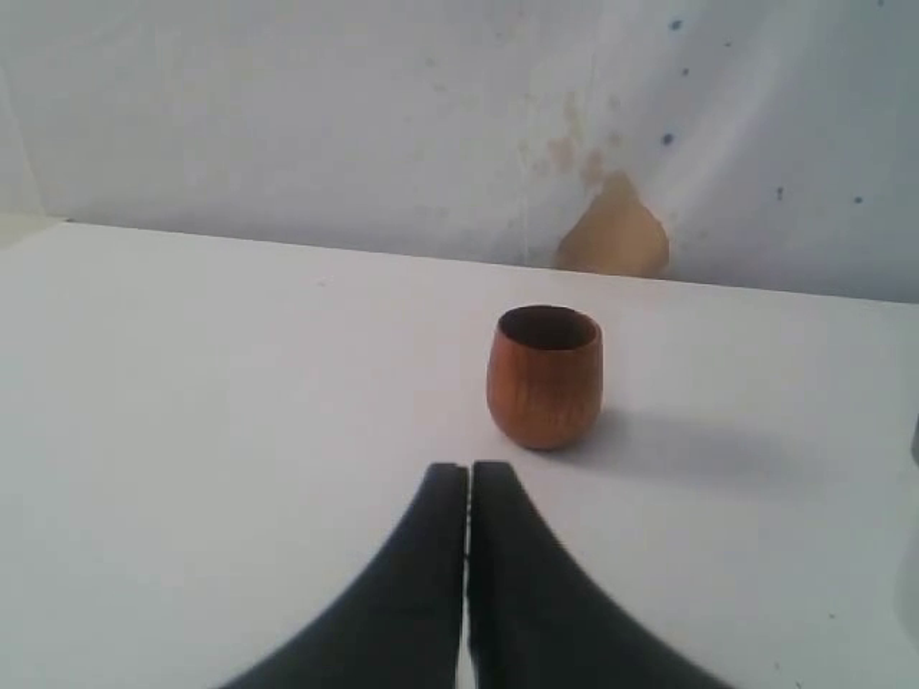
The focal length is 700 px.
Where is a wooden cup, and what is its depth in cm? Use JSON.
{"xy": [544, 376], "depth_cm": 42.4}
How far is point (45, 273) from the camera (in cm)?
69.2
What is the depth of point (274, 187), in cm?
78.7
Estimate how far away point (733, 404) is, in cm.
52.4
